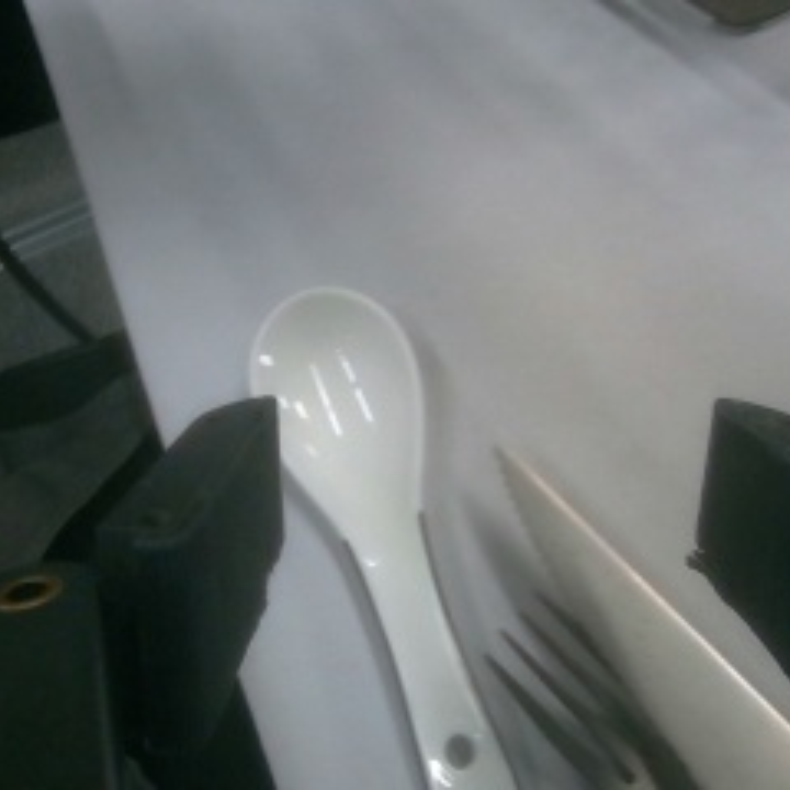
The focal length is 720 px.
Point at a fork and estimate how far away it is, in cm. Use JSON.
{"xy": [561, 683], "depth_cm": 15.4}
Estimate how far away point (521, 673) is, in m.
0.156
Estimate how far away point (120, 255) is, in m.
0.245
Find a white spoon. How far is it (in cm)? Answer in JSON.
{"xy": [334, 363], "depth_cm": 18.9}
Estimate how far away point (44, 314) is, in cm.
128.3
